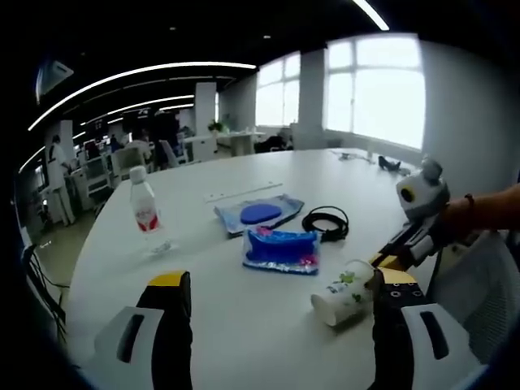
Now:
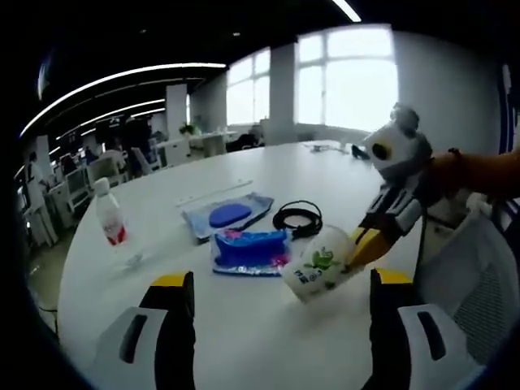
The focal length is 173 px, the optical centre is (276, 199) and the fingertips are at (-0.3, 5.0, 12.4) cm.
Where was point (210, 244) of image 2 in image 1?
[243, 238]
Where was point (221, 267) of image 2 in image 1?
[252, 262]
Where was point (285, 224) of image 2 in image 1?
[314, 227]
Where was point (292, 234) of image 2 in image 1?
[321, 237]
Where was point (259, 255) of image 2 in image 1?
[289, 253]
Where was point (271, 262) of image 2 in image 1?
[300, 261]
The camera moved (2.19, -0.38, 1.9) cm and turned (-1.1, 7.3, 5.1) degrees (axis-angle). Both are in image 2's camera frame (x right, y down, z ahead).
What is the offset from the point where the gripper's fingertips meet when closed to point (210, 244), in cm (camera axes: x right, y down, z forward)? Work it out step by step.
Same point in image 1: (243, 238)
Lens distortion: too large to triangulate
Depth: about 27.3 cm
Right of the camera: about -11.2 cm
Down from the camera: about 7.6 cm
Offset = (right, down, depth) - fingertips = (-11.2, 7.6, 27.3) - (-0.3, 5.0, 12.4) = (-10.9, 2.6, 14.9) cm
Between the fingers? no
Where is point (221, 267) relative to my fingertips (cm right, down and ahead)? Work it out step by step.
Same point in image 1: (252, 262)
Lens distortion: too large to triangulate
Depth: about 25.7 cm
Right of the camera: about -9.0 cm
Down from the camera: about 11.2 cm
Offset = (right, down, depth) - fingertips = (-9.0, 11.2, 25.7) - (-0.3, 5.0, 12.4) = (-8.7, 6.2, 13.3) cm
Between the fingers? no
